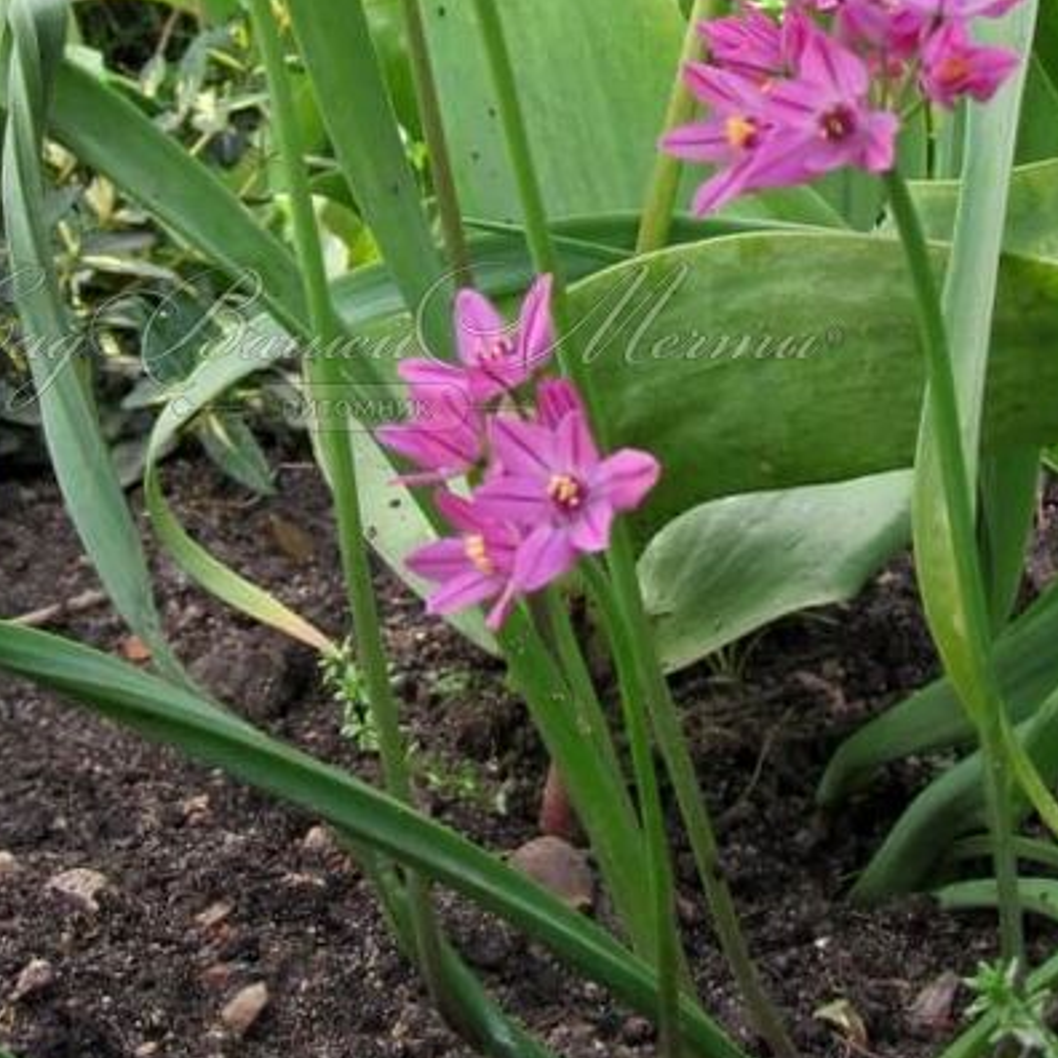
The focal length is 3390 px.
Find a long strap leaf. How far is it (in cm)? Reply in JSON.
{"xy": [62, 332], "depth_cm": 35.1}
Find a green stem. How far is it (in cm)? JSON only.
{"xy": [337, 460], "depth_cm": 37.7}
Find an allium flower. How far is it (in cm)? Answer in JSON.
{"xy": [842, 38], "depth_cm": 30.9}
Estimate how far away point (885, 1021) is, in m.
0.412
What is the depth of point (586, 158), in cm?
46.4
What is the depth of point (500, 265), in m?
0.391
